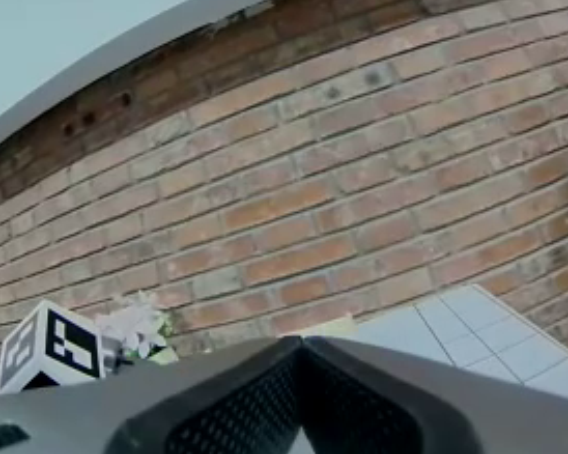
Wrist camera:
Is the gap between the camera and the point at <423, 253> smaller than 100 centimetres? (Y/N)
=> Y
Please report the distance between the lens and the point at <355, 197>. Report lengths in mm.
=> Its depth is about 600 millimetres.
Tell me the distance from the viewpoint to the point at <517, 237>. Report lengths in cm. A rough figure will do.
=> The camera is 55 centimetres from the point at <517, 237>.
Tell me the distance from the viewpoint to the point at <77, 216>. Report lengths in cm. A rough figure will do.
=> Its depth is about 73 centimetres.
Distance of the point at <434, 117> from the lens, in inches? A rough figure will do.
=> 22 inches or so.
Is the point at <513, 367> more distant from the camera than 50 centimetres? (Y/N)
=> N
